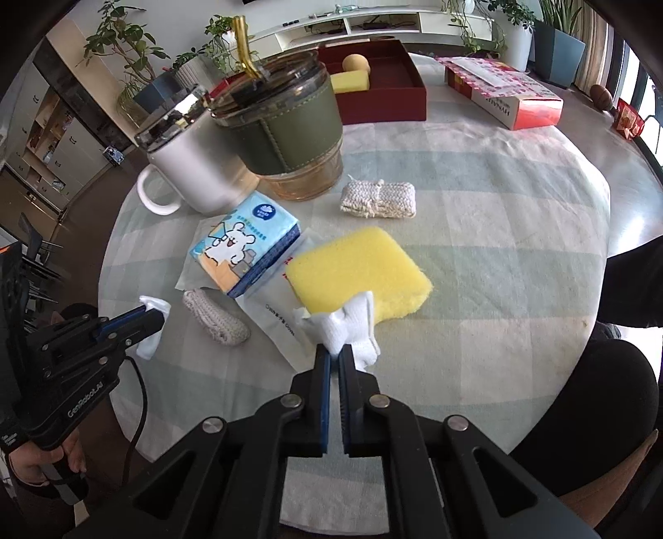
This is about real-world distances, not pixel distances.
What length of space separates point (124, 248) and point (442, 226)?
39.9 centimetres

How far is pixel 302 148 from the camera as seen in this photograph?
0.15 m

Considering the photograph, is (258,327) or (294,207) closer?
(258,327)

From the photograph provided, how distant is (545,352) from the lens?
12.0 centimetres

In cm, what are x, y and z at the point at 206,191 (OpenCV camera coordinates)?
(-11.3, -8.7, 19.7)

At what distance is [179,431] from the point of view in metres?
0.16

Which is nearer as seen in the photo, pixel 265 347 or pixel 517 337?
pixel 517 337

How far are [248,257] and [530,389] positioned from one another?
0.21 metres

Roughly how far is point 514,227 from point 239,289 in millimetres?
213

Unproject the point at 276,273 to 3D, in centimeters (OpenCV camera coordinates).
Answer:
(-4.0, -1.0, 17.9)

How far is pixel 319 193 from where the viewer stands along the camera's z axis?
0.676 feet

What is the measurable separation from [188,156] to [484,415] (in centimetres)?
27.9

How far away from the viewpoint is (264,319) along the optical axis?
16.9cm

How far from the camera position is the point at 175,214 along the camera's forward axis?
25.8 cm

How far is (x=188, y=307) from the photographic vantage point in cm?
16.9

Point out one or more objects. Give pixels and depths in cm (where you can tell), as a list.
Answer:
- tissue pack (245, 245): 17.0 cm
- sponge (361, 270): 13.8 cm
- round table (518, 216): 15.7 cm
- open box (390, 87)

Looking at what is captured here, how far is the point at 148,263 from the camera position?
0.791ft

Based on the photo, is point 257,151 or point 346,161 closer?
point 257,151
